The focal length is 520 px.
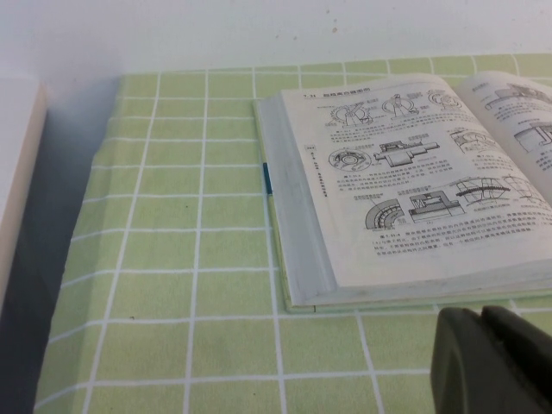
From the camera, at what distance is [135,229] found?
0.371m

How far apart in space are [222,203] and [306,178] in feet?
0.220

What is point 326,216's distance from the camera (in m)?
0.365

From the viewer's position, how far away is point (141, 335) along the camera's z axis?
0.300 metres

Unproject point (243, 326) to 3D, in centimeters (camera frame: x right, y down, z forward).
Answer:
(-1.7, 6.6, 30.6)

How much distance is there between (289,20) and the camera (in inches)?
21.55

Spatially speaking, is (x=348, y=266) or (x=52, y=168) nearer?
(x=348, y=266)

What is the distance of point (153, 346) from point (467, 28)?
49.4 centimetres

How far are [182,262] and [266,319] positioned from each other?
7.3 cm

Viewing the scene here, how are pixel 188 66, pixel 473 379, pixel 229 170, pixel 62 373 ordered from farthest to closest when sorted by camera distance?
pixel 188 66 > pixel 229 170 > pixel 62 373 > pixel 473 379

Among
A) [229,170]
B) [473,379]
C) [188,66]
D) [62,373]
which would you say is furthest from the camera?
[188,66]

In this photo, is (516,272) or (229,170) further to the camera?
(229,170)

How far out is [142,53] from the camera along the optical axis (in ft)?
1.786

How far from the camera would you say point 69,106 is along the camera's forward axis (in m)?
0.568

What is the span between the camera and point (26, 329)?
663 mm

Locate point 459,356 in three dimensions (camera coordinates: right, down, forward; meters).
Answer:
(0.032, 0.025, 0.091)

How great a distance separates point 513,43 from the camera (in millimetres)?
606

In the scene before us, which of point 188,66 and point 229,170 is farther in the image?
point 188,66

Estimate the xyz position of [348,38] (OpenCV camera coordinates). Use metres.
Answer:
(0.083, -0.191, 0.569)

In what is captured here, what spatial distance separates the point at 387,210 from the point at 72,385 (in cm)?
22.6

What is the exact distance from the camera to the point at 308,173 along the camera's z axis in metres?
0.407

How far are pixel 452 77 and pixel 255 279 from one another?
0.364m

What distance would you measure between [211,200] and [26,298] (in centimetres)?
39.0
